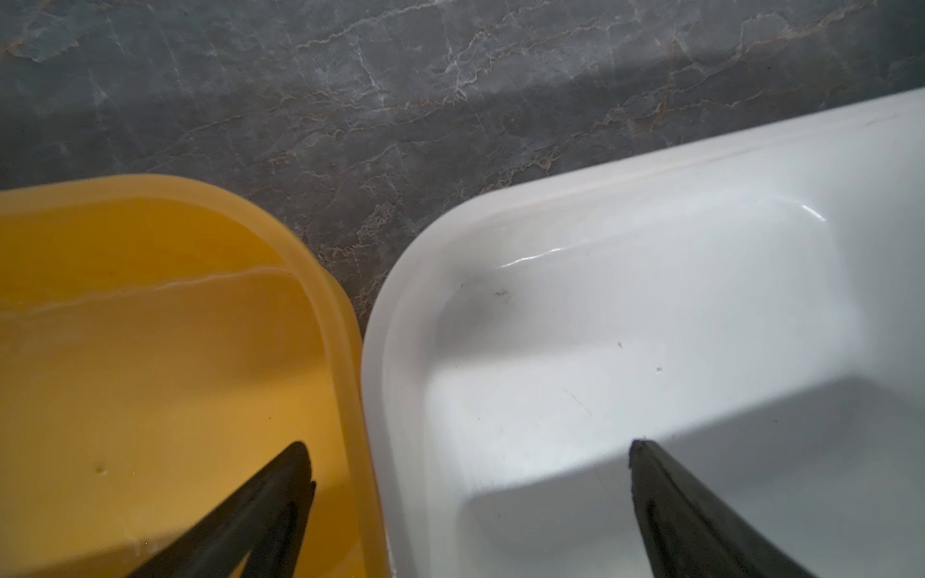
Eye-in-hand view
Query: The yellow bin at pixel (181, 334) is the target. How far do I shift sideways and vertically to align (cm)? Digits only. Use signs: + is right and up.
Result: [-12.1, 0.7]
